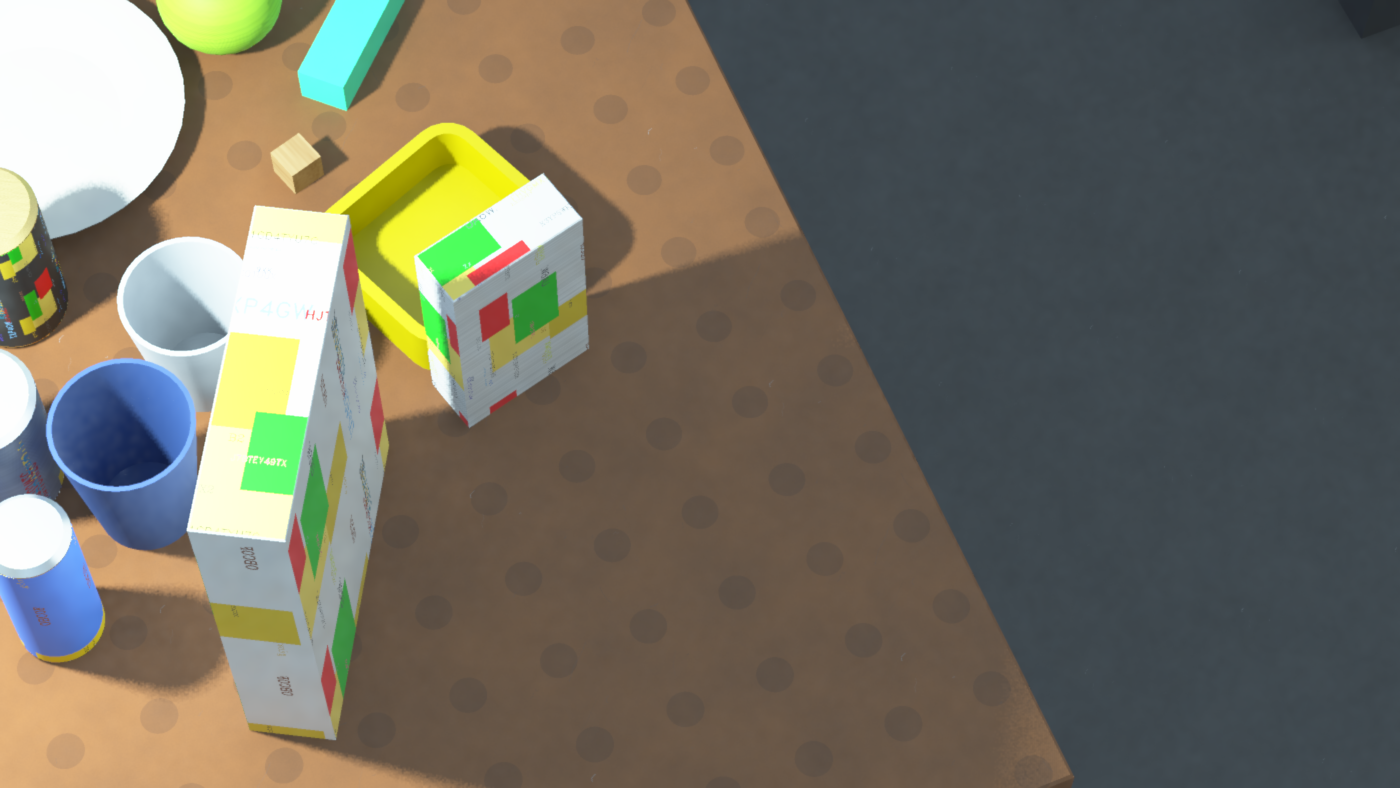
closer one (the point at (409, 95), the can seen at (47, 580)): can seen at (47, 580)
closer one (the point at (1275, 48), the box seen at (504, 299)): box seen at (504, 299)
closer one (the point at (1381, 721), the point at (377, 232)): point at (377, 232)
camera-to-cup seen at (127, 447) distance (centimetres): 204
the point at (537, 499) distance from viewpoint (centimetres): 206
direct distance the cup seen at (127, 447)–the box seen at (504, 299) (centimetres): 26
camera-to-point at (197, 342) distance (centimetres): 210
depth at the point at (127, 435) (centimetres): 203
